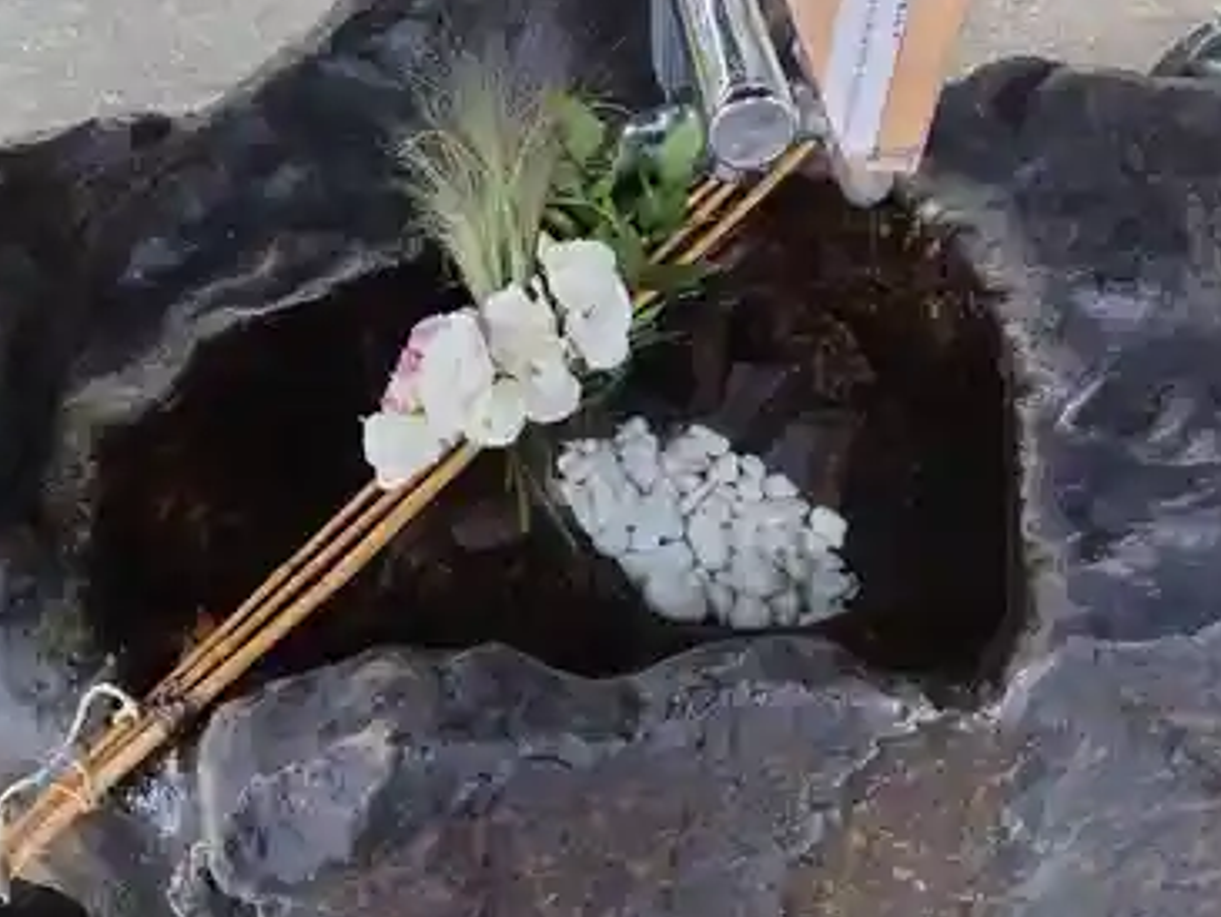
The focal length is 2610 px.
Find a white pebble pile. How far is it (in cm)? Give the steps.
Location: (707, 530)
Opposite edges: (560, 456), (848, 597)
Span in pixels = sqrt((848 - 560)^2 + (597 - 456)^2) = 321 px
Physical span: about 31.2 cm
Distance = focal length * physical span / span in pixels = 2610 * 31.2 / 321 = 253.7 cm
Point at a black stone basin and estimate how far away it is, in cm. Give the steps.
Location: (734, 363)
Opposite edges: (85, 517), (1015, 416)
Span in pixels = sqrt((1015 - 85)^2 + (517 - 416)^2) = 935 px
Physical span: about 91.9 cm
Distance = focal length * physical span / span in pixels = 2610 * 91.9 / 935 = 256.5 cm
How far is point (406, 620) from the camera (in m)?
2.506
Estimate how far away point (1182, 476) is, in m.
2.321
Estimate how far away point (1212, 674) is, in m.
2.181
